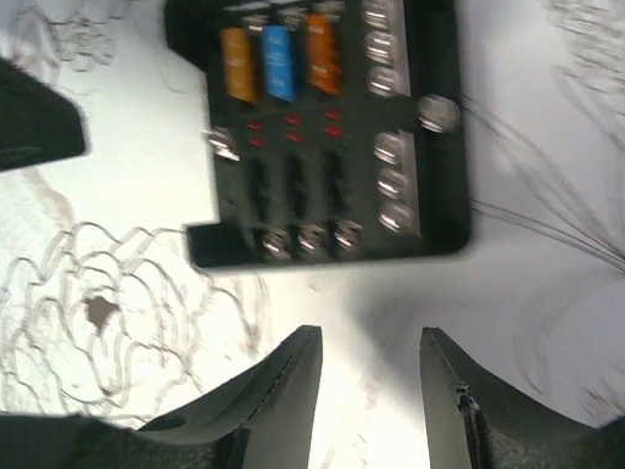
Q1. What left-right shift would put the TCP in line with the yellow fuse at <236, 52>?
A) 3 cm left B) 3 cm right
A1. A)

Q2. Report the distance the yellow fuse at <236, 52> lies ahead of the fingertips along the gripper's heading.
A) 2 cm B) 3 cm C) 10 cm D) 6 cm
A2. D)

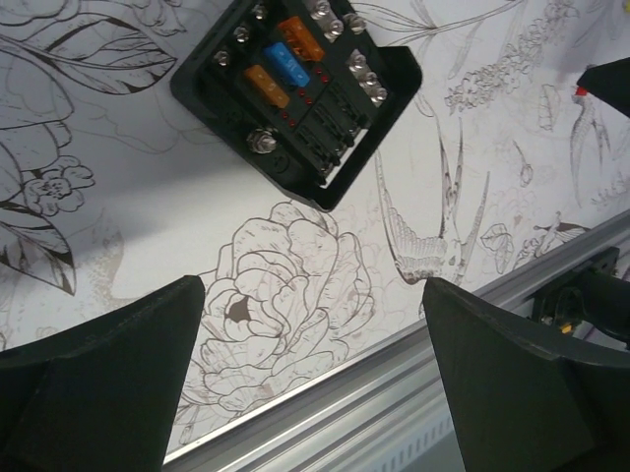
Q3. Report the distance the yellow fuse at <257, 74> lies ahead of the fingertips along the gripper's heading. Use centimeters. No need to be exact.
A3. 6 cm

